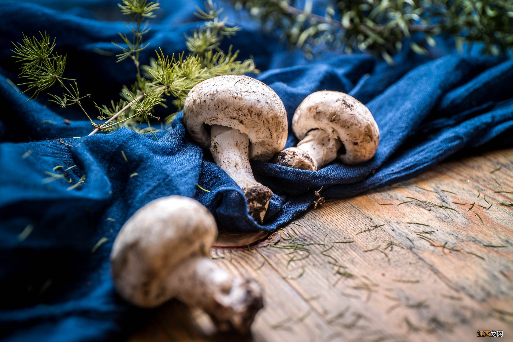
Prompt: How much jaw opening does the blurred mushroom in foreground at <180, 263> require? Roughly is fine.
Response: 41 mm.

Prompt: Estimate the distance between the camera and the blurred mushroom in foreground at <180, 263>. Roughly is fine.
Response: 173 mm.

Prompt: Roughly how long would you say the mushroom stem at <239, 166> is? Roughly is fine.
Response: 52 mm.

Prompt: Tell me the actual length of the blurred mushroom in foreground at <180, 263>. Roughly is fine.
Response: 59 mm.

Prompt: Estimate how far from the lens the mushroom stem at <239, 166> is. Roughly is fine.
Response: 231 mm.

